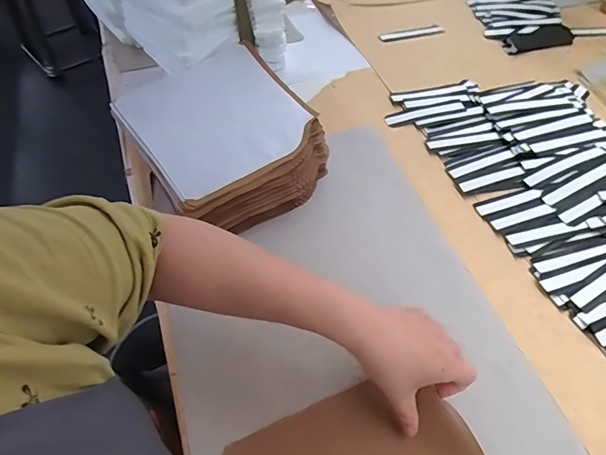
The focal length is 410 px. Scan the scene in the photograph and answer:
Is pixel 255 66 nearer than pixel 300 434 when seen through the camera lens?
No

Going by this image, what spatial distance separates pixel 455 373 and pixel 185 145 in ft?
1.41

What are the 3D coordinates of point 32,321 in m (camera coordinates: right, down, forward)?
(-0.157, 0.055, 0.236)

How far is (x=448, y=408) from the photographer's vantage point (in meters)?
0.39

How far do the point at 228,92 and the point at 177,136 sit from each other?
0.10 meters

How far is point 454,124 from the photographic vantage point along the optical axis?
0.68 metres

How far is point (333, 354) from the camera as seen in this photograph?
17.22 inches

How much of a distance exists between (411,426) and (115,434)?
0.26 metres

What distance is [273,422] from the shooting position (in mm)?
402

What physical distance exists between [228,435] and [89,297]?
20.3cm

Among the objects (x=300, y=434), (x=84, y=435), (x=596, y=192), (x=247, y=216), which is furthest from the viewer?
(x=596, y=192)

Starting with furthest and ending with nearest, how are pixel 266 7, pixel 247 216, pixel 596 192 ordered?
pixel 266 7 > pixel 596 192 > pixel 247 216

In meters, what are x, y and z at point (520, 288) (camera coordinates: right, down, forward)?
(0.267, 0.075, 0.500)

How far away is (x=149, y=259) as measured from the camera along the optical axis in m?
0.32

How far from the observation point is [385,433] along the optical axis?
1.305 ft

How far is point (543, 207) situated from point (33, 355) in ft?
2.00

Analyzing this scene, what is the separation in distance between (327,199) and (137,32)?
435mm

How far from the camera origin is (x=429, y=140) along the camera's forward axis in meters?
0.66

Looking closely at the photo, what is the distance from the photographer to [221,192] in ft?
1.56

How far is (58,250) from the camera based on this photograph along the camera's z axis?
0.26 m

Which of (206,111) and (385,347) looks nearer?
(385,347)

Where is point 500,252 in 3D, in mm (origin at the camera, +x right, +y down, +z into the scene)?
(259, 32, 533)

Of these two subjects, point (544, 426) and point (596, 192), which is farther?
point (596, 192)
